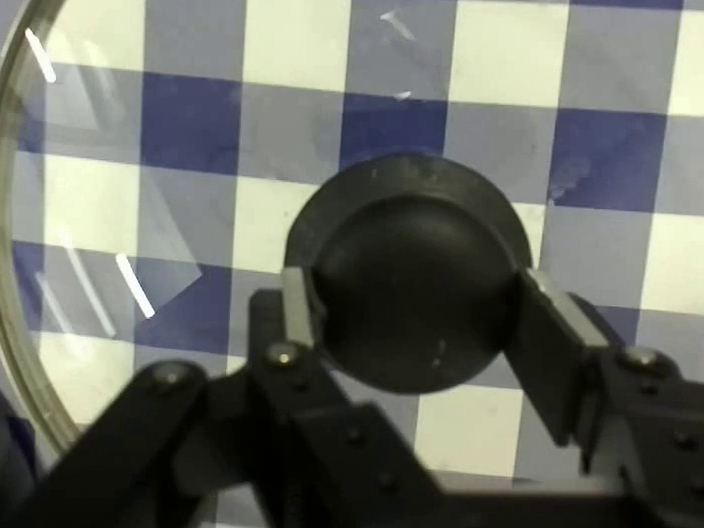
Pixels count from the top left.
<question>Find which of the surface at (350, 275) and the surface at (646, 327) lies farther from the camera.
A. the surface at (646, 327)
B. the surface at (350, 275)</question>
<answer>A</answer>
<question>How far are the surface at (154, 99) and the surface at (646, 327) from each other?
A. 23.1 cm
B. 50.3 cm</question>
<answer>A</answer>
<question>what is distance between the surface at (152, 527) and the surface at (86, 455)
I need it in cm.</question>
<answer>1.4 cm.</answer>
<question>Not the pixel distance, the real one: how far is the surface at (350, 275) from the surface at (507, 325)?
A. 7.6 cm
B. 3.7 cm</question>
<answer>B</answer>
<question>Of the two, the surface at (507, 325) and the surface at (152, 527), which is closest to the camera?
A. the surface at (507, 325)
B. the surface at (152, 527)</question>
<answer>B</answer>
